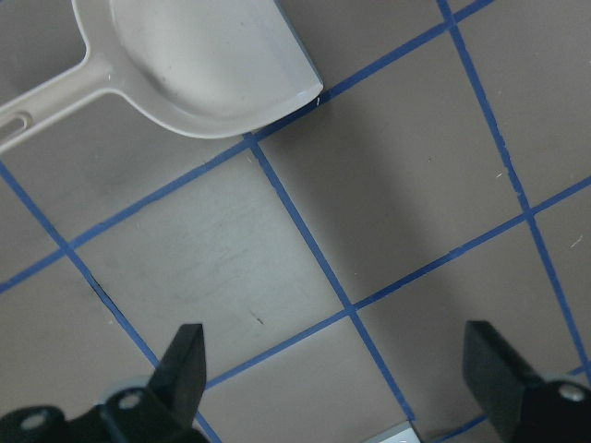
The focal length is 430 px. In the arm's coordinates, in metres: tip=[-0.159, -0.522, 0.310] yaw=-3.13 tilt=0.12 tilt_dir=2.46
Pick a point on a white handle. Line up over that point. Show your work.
White handle: at (68, 91)
Spot straight below the gripper: (291, 172)
Offset right in the image ≈ -0.194 m
Offset up in the image ≈ 0.089 m
Image right, in the arm's axes = (cos(yaw), sin(yaw)) = (cos(-3.13), sin(-3.13)) = (-1.000, -0.012)
Image up, in the arm's axes = (-sin(yaw), cos(yaw)) = (0.012, -1.000)
Move = offset right · image right + offset up · image up = -0.194 · (-1.000, -0.012) + 0.089 · (0.012, -1.000) = (0.195, -0.087) m
Goal = tip + move = (-0.159, -0.522) + (0.195, -0.087) = (0.036, -0.609) m
Length of the move = √(0.195² + (-0.087)²) = 0.214 m
Lined up before the move (within 0.02 m)? 0.214 ≥ 0.02, so no
